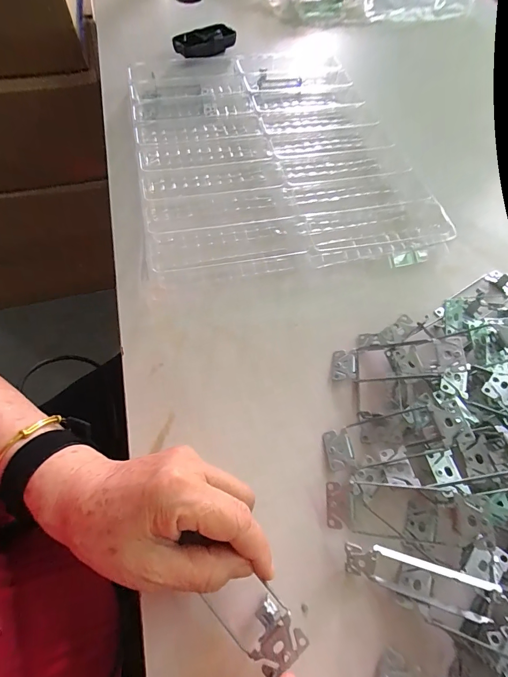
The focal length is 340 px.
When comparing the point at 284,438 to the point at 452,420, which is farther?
the point at 284,438

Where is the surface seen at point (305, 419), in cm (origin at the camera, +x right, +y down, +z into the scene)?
(4.6, 7.2, 29.9)

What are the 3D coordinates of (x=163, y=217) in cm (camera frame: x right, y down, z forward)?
(-10.8, -14.4, 40.2)

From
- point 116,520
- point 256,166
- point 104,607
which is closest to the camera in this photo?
point 116,520

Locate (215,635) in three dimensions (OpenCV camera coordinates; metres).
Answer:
(-0.026, 0.200, 0.227)

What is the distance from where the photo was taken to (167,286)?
1.165 ft

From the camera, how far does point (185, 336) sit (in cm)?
33.2

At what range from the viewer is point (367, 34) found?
2.275 feet

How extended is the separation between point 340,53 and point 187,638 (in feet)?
3.217

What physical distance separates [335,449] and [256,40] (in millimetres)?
803

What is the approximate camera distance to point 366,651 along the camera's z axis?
0.225 metres

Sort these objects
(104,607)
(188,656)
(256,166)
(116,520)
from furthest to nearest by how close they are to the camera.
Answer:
(256,166), (104,607), (188,656), (116,520)

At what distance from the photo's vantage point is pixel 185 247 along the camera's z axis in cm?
37.9

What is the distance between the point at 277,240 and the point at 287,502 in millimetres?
279

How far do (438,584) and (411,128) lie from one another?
3.551ft

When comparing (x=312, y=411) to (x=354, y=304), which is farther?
(x=354, y=304)

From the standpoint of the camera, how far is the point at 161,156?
0.456 metres

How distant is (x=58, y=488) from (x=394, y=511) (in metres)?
0.243

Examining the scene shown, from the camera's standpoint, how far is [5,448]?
236 mm

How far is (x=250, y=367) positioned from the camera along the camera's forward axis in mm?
324

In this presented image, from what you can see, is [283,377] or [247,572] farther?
[283,377]

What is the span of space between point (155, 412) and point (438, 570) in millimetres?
231

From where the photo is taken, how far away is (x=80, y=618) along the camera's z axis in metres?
0.277
